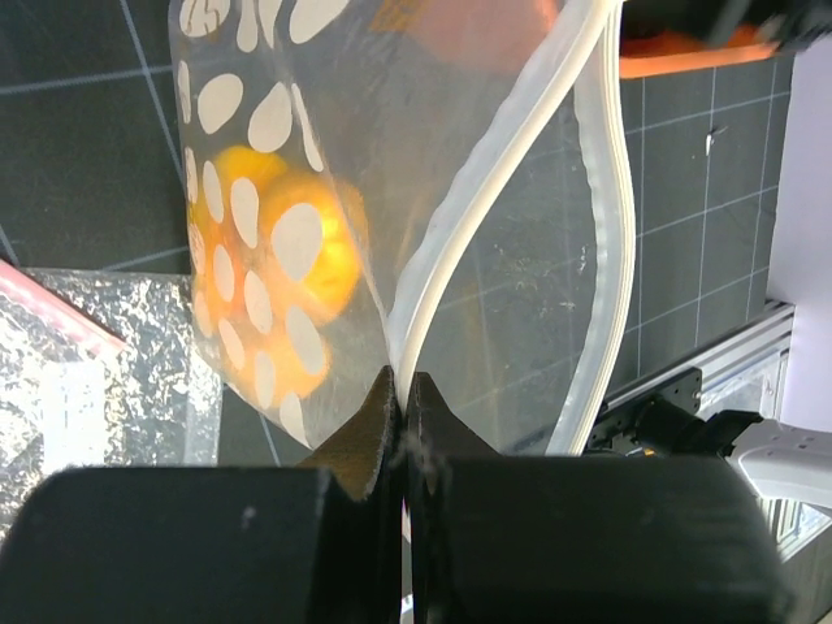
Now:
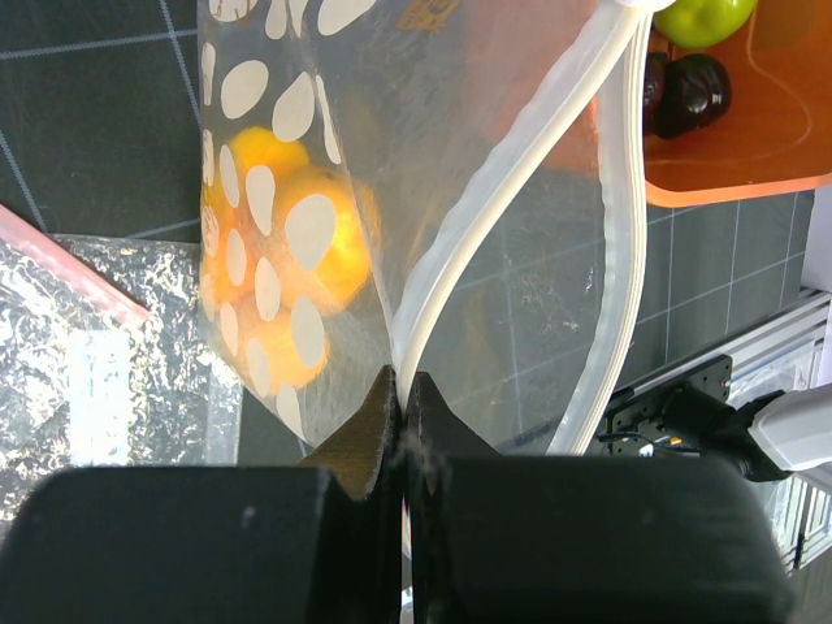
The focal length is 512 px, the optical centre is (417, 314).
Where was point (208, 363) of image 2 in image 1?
[185, 391]
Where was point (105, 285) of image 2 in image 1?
[80, 317]
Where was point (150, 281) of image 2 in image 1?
[125, 312]
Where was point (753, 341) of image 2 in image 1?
[722, 353]
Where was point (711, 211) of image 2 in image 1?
[678, 230]
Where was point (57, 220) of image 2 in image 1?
[30, 254]
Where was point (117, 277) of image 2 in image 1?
[92, 309]
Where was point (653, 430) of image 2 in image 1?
[627, 443]
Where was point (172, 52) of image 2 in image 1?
[146, 88]
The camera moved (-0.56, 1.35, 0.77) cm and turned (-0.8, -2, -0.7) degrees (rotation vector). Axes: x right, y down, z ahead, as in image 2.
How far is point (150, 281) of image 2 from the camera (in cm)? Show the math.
Same point in image 1: (125, 312)
Lens distortion: small
Without the rotation = (125, 312) rotated by (0.8, 2, 0.7) degrees = (148, 302)
Disparity in y = 302 - 281 = 21 px
Pixels from centre = 302 - 314 = -12 px
Depth = (focal length × move down - pixels from centre × move ahead) / disparity = (512 × 1.35 - (-12) × 0.77) / 21 = (691.2 - (-9.24)) / 21 = 700.44 / 21 = 33.4 cm
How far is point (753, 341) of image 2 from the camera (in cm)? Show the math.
Same point in image 1: (722, 353)
Lens distortion: small
Without the rotation = (722, 353) rotated by (0.8, 2, 0.7) degrees = (746, 350)
Disparity in y = 350 - 341 = 9 px, too small to triangulate
Depth ≈ 65.4 cm
